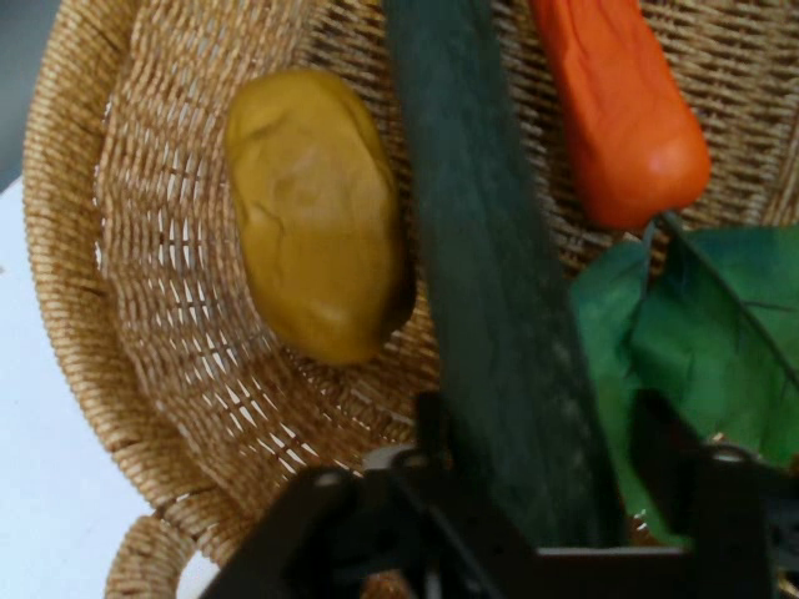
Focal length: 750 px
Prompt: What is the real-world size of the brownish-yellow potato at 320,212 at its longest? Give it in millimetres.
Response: 93

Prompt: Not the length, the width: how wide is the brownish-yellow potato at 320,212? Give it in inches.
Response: 1.9

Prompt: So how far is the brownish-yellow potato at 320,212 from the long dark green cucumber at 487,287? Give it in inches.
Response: 2.9

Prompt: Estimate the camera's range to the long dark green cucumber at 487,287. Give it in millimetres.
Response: 167

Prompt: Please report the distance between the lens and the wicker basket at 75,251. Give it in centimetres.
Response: 23.5

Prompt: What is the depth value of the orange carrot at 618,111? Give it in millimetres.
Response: 229

